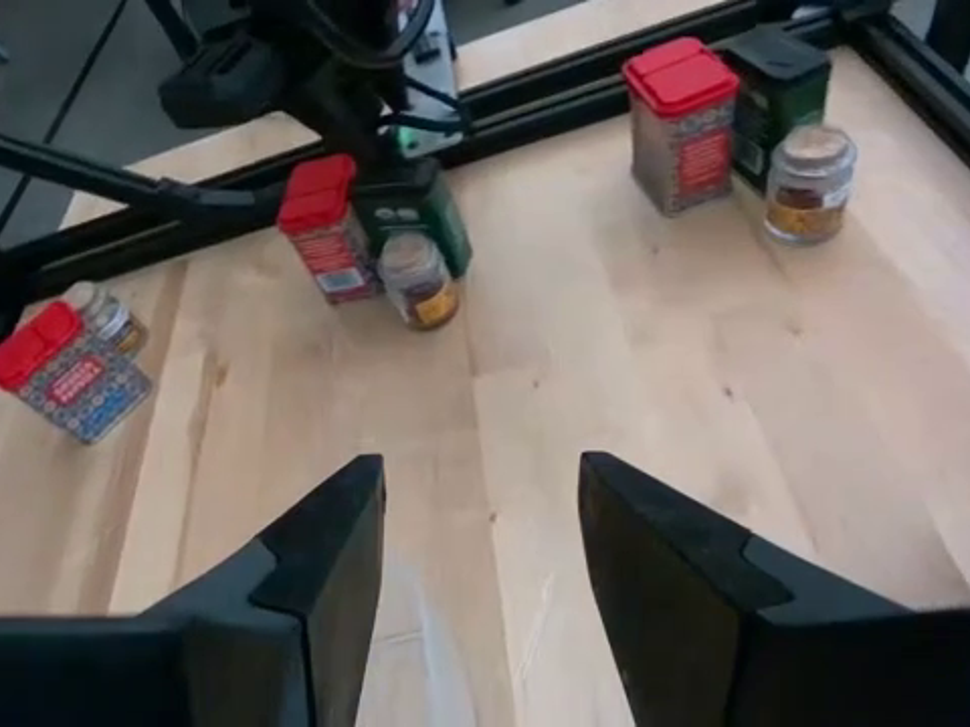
gripper aperture needed for the container at (x=55, y=364), in mm? Digits only.
63
how long is the container at (x=55, y=364)
(in mm) Digits only.
91
Tell me the distance from the viewpoint to the container at (x=55, y=364). (in mm) Digits only.
429
